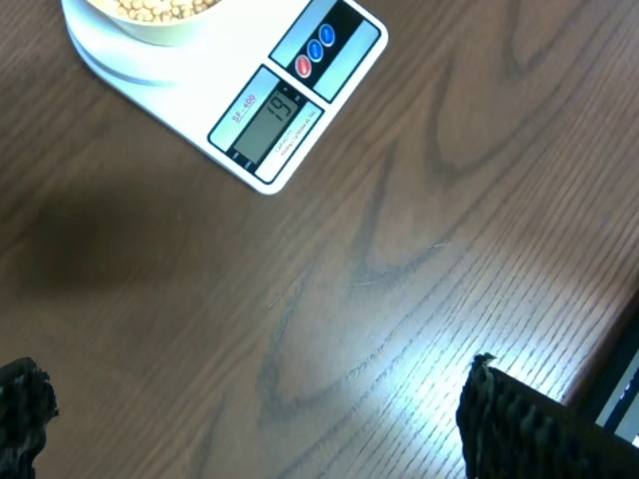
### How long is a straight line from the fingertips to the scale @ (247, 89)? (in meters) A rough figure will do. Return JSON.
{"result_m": 0.25}

